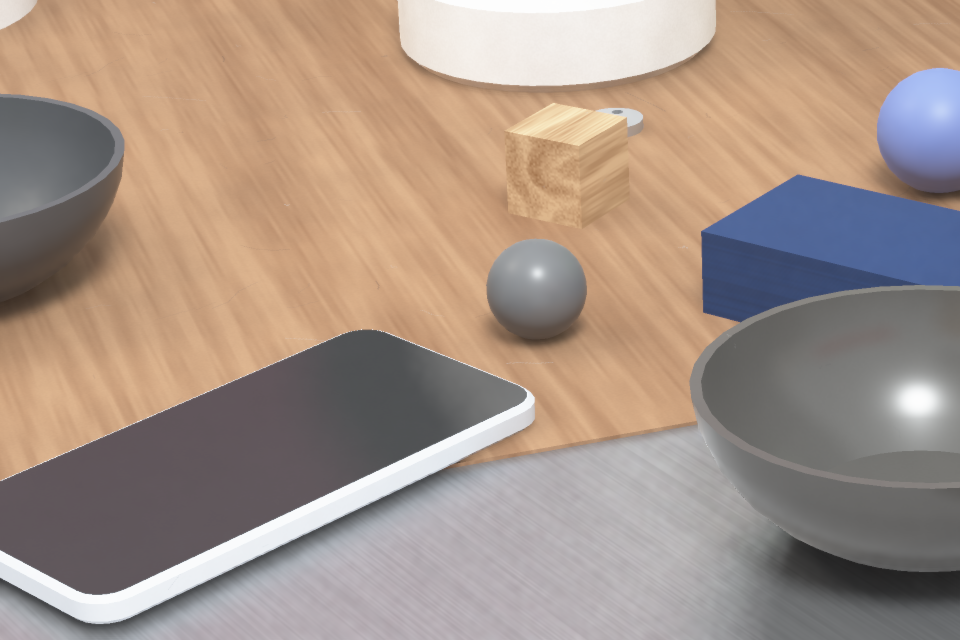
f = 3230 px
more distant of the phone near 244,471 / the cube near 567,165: the cube
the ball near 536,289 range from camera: 0.932 m
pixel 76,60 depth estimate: 1.196 m
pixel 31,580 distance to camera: 0.818 m
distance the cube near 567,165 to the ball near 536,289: 0.096 m
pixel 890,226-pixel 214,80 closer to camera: pixel 890,226
